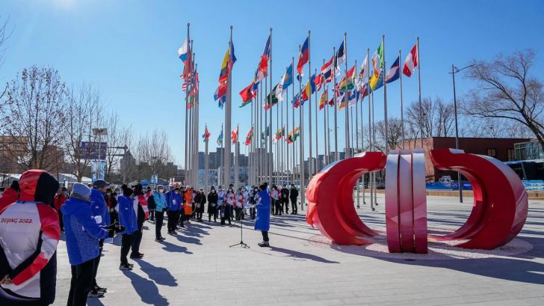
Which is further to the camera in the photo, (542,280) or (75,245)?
(542,280)

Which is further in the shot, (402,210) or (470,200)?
(470,200)

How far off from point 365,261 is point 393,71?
48.5 feet

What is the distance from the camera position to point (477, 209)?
12078 mm

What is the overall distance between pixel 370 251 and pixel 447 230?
19.0 ft

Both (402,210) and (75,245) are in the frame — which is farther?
(402,210)

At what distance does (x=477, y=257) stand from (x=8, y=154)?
20443 millimetres

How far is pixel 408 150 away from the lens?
10.8 meters

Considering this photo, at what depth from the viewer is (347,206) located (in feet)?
44.5

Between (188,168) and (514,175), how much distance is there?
20.1m

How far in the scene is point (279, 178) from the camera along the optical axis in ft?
157

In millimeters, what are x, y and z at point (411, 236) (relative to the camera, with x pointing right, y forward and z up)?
(3556, 9680, -2117)

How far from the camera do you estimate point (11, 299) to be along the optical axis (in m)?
3.63

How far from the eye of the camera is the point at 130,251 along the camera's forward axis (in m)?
10.6

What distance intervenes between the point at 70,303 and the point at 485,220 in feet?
35.3

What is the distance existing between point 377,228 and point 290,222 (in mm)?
4527

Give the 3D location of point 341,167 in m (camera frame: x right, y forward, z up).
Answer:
(2.06, 11.19, -0.44)

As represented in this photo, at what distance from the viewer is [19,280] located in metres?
3.62

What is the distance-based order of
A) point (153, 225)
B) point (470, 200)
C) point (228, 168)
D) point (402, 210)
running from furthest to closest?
point (470, 200) → point (228, 168) → point (153, 225) → point (402, 210)

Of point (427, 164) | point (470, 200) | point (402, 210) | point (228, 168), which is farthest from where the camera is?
point (427, 164)

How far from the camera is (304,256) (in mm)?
9711

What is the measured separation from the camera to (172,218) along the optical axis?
48.6 feet

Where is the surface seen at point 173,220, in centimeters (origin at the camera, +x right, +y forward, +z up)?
(-385, 1485, -263)
